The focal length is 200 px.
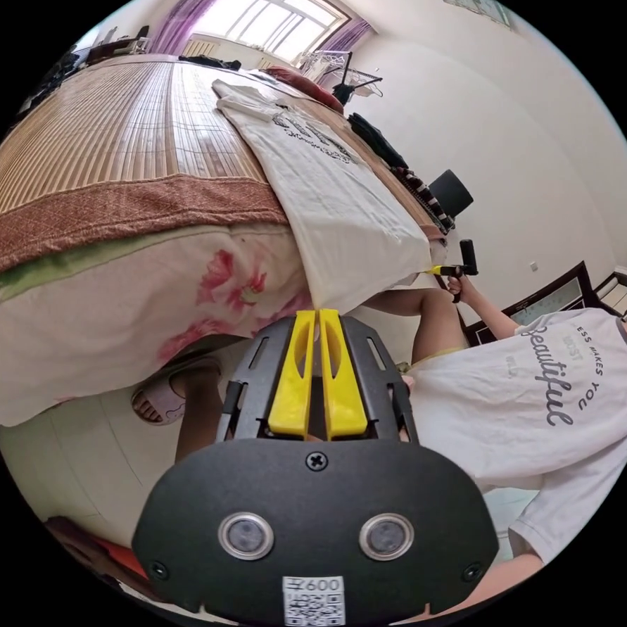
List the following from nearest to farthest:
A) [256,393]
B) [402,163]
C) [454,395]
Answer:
1. [256,393]
2. [454,395]
3. [402,163]

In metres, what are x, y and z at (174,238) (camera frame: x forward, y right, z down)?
(0.137, -0.119, -0.063)

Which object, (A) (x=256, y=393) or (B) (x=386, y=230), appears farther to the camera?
(B) (x=386, y=230)

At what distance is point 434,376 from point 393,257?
0.306 metres

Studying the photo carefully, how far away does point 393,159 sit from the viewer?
93.2cm

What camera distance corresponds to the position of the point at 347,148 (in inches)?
24.88

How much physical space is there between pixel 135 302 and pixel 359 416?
18.4cm

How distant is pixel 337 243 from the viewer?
282mm

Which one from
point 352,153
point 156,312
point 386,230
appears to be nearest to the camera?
point 156,312

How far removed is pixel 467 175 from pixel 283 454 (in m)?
3.561

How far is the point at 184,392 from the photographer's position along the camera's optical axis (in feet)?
1.744

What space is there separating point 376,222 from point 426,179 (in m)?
3.126

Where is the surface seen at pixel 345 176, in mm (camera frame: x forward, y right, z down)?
(446, 83, -357)

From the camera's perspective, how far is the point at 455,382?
14.21 inches

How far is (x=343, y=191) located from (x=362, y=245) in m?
0.140

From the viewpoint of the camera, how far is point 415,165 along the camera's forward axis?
2.349 metres

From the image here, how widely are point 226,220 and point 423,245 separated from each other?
2.183 ft

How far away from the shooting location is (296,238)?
0.224 m

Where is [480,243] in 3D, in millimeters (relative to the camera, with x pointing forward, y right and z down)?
(2201, 2462, -1025)

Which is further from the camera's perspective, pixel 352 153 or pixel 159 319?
pixel 352 153

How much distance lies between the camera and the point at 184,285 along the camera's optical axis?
15.9 centimetres

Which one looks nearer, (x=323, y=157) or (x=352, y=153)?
(x=323, y=157)

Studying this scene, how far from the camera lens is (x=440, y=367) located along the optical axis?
1.438 ft
